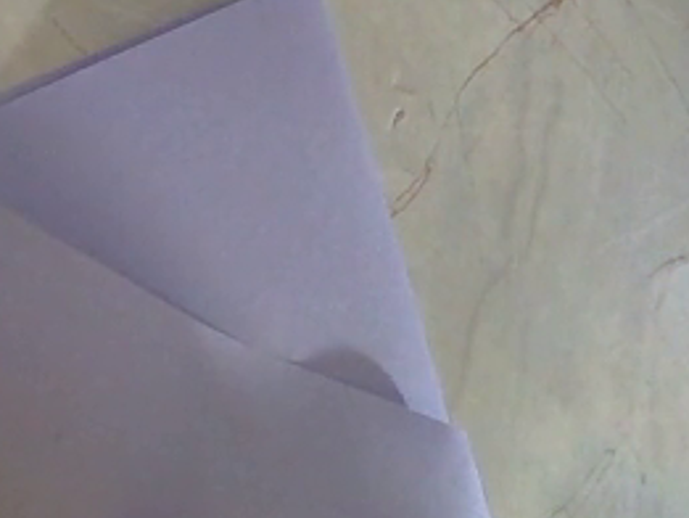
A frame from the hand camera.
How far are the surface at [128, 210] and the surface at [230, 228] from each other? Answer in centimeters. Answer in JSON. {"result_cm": 1.2}
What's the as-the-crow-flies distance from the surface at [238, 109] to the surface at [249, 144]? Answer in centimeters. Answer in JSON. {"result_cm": 0.4}
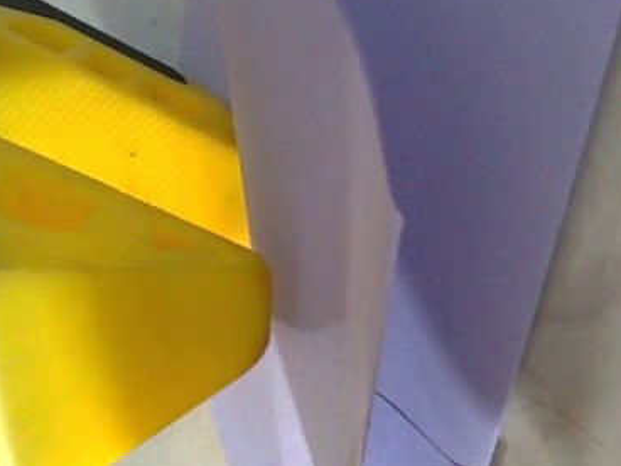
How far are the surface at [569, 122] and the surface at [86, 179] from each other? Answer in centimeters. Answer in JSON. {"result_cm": 5.7}
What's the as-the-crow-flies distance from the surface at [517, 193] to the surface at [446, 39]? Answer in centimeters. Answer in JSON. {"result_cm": 2.3}
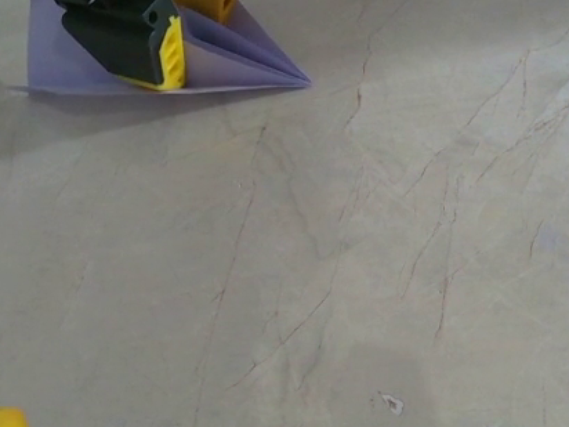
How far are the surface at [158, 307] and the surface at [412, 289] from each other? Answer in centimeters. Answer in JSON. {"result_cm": 11.9}
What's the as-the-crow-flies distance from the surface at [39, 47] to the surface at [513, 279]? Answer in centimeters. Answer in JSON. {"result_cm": 31.1}
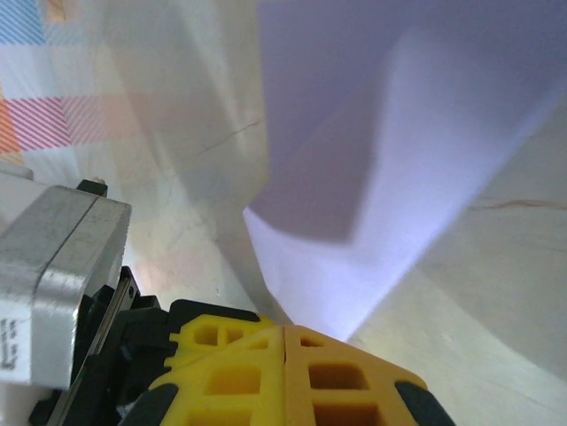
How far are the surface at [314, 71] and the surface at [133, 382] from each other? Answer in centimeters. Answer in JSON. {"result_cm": 12.3}
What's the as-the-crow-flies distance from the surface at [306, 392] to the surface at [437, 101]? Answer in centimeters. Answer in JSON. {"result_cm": 7.1}
